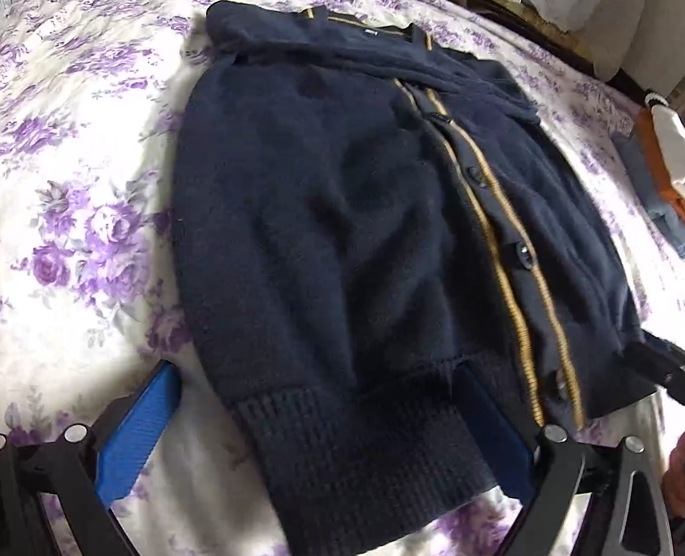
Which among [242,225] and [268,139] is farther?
[268,139]

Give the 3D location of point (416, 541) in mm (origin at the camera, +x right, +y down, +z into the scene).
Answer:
(29, 96, 90)

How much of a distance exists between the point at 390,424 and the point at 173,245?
109 mm

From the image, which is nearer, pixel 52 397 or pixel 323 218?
pixel 52 397

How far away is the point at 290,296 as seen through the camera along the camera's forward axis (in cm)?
12.5

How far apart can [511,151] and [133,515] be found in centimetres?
31.4

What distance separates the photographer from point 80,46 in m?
0.16

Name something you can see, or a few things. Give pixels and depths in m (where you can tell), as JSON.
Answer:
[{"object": "navy cardigan", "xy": [332, 221], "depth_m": 0.145}, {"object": "floral bedsheet", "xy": [26, 221]}]

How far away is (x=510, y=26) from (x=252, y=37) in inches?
26.66

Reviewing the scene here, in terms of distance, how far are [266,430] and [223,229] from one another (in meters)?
0.08

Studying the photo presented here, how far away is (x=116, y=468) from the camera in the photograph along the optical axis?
2.27 inches

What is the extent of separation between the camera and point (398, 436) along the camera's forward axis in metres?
0.10

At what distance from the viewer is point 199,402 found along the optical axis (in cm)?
10.1

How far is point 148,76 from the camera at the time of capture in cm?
16.5

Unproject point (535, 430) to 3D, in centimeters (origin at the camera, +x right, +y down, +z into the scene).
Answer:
(5.4, 4.2, 7.3)

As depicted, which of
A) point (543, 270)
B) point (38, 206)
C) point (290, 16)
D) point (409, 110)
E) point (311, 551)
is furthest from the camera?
point (290, 16)

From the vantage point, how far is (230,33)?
0.630ft

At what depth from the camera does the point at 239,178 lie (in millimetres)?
144
